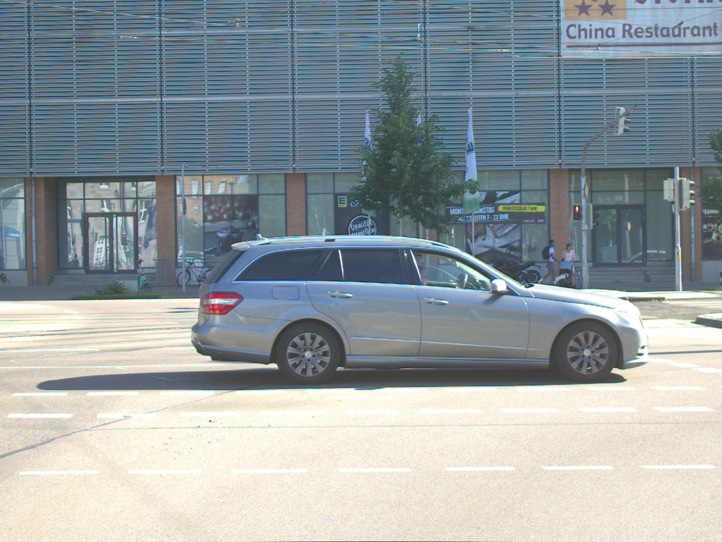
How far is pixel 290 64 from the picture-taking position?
62.7 metres

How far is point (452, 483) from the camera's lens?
9931mm

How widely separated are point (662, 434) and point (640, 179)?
53.7m

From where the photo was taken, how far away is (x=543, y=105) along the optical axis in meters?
62.2

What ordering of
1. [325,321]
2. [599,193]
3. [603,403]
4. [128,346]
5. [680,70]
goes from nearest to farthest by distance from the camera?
1. [603,403]
2. [325,321]
3. [128,346]
4. [599,193]
5. [680,70]

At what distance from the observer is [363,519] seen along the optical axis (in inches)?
340

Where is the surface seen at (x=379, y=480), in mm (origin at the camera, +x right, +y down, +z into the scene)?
(118, 1337, 9929)

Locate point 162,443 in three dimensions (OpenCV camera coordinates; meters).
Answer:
(-1.48, 1.28, 11.54)

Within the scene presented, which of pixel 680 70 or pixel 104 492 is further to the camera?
pixel 680 70

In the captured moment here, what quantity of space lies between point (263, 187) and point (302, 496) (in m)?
54.4

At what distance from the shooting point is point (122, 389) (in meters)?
15.3

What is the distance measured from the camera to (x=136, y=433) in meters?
12.1

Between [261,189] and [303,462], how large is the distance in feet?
174

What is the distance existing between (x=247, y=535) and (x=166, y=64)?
56060 millimetres

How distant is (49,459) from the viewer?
1076cm

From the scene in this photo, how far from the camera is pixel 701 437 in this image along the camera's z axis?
473 inches

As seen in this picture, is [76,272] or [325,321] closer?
[325,321]

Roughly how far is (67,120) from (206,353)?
49063 millimetres

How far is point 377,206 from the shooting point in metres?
54.1

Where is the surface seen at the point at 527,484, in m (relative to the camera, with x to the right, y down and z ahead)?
(1.06, 1.35, 9.85)

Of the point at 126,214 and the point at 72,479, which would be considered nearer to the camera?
the point at 72,479

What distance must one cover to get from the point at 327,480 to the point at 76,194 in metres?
57.1

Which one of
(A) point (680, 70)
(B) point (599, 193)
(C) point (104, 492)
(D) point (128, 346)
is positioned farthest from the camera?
(A) point (680, 70)
